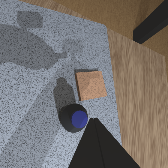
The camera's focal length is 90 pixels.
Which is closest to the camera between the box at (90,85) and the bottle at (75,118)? I'd say the bottle.
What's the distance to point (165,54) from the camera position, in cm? It's roughly 199.9 cm from the lens.
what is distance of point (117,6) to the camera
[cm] 187.3 cm.
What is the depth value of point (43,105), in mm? Looks like 264 mm.
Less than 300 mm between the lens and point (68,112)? Yep
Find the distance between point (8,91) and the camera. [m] Roughly 0.245 m from the viewpoint.
